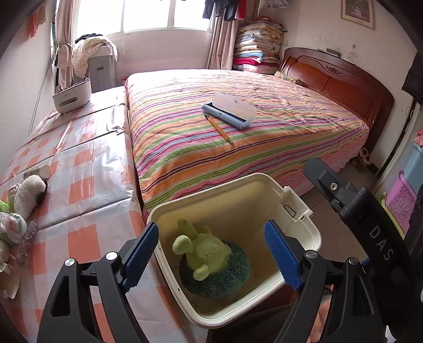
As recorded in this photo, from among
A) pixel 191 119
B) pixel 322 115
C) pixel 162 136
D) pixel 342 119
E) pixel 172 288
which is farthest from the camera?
pixel 342 119

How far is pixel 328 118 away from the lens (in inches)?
27.11

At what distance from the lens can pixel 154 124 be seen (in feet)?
1.29

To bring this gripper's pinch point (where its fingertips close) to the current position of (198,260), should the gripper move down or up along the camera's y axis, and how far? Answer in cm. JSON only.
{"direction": "down", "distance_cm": 6.8}

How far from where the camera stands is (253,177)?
10.71 inches

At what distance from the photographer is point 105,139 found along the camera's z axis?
0.33 meters

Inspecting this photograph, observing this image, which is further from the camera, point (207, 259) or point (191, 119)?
point (191, 119)

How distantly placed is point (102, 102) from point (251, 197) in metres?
0.70

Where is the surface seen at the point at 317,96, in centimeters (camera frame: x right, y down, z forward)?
(111.3, -87.0, 126.6)

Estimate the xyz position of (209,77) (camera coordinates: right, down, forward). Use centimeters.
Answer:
(-1.5, -69.3, 94.0)

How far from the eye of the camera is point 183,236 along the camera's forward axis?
0.593 ft

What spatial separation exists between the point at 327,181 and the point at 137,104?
644mm

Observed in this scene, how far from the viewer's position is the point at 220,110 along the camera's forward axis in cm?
41.2

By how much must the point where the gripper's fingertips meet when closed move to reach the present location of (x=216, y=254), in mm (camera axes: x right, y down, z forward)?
(7, 61, 61)

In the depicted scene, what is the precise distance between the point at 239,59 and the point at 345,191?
279.2 cm

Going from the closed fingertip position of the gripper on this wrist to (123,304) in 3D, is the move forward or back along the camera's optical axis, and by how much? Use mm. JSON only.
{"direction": "back", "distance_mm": 88}

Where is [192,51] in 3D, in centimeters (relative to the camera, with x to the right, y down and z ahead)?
(-31.4, -210.5, 204.7)

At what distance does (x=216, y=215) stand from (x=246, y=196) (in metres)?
0.06

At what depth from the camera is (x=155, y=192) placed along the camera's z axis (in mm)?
274

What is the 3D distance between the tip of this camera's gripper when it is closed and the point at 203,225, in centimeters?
13.9

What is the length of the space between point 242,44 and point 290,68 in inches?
34.88

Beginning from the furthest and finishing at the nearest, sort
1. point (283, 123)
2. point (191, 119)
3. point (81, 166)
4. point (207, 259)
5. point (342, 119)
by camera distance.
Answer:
point (342, 119) → point (283, 123) → point (191, 119) → point (81, 166) → point (207, 259)

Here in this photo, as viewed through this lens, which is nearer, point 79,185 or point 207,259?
point 207,259

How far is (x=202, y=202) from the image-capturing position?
0.24 meters

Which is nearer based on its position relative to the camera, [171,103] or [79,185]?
[79,185]

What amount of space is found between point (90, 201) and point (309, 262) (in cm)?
28.3

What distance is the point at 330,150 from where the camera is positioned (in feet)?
1.99
